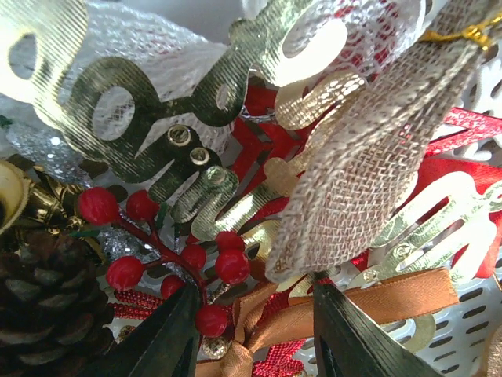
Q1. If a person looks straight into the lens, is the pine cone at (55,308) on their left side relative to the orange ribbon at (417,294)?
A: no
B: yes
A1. A

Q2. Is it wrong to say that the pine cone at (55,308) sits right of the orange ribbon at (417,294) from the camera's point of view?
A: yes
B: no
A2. A

